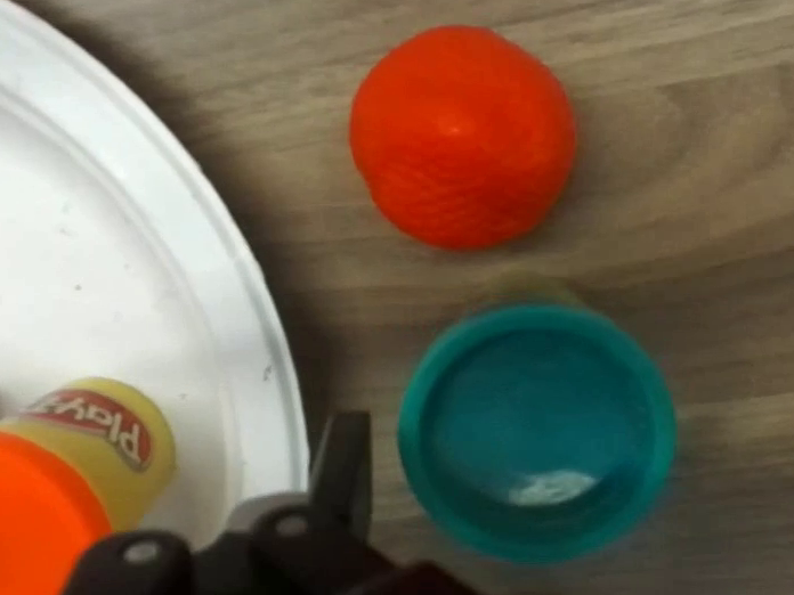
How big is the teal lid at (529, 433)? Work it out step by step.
Physical size ≈ 5.2 cm
Edge pixels: (398, 433), (675, 433)
Size in pixels = 675 - 398 = 277 px
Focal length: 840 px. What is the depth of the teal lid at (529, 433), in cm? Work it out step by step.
Depth = focal length · physical size / size in pixels = 840 · 5.2 / 277 = 15.8 cm
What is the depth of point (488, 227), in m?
0.161
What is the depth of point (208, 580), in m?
0.111
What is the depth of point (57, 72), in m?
0.172
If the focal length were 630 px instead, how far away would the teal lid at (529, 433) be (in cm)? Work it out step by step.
Depth = focal length · physical size / size in pixels = 630 · 5.2 / 277 = 11.8 cm
